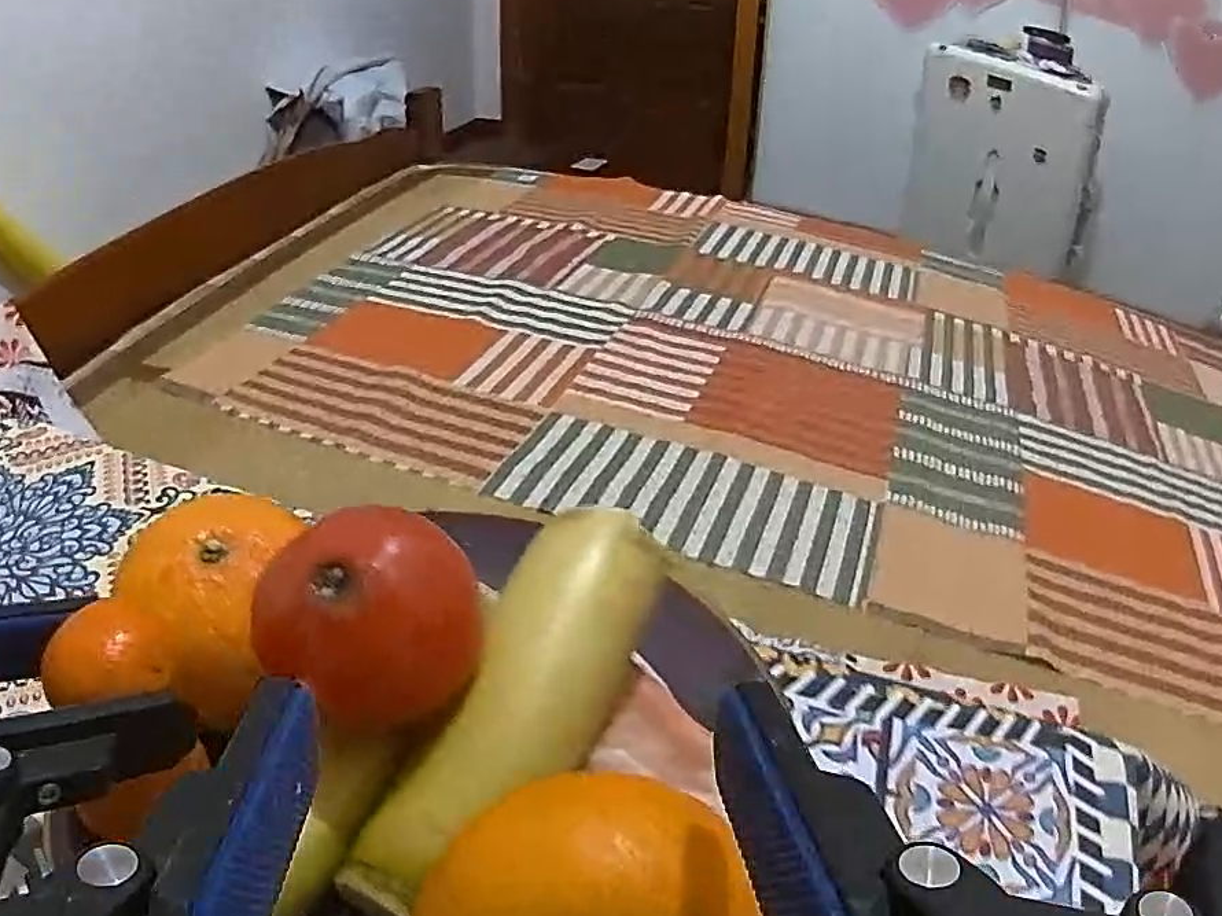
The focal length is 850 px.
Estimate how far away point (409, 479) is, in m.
0.649
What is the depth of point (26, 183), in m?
1.250
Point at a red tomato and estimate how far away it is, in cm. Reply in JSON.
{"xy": [371, 603], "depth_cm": 16.1}
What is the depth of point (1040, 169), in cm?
126.3
